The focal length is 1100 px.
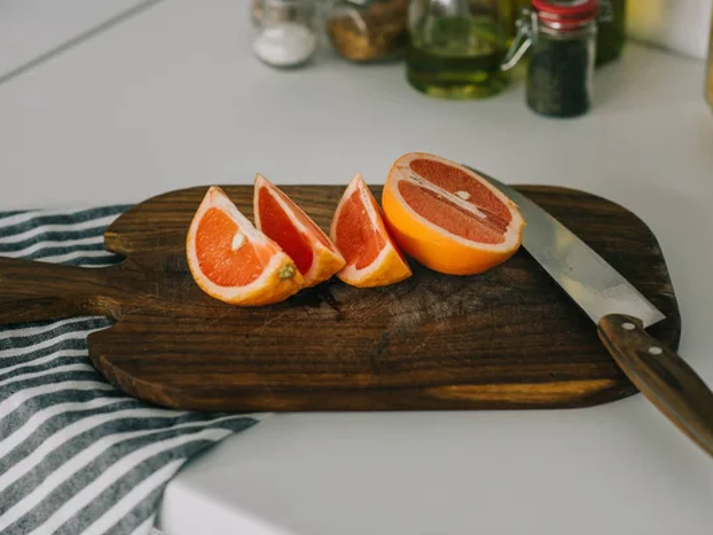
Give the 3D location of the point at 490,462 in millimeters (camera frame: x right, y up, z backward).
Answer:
(102, -148, -836)

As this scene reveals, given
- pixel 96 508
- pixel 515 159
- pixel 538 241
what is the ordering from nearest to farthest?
pixel 96 508, pixel 538 241, pixel 515 159

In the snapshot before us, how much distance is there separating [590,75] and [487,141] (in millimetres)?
138

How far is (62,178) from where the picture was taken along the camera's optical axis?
3.99 feet

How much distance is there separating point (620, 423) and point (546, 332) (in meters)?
0.10

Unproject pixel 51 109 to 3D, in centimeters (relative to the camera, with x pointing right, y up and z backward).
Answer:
(-37, 19, -135)

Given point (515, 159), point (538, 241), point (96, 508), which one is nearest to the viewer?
point (96, 508)

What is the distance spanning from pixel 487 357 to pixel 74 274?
1.23ft

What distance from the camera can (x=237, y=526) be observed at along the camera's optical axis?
0.81 meters

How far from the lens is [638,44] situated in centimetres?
139

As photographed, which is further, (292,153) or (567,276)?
(292,153)

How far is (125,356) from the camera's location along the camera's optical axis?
0.90 metres

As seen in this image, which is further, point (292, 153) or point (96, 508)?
point (292, 153)

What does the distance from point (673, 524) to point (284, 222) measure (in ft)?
1.36

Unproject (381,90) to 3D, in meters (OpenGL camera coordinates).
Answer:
(0.03, 0.22, -1.35)

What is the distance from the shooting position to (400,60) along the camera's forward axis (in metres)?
1.40

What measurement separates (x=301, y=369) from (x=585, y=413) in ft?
0.75

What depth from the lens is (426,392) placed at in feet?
2.85

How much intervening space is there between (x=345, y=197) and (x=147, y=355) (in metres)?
0.24

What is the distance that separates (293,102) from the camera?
1.33 meters

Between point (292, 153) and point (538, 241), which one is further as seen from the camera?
point (292, 153)

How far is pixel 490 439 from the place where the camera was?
33.7 inches

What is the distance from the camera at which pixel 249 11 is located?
1.53 meters
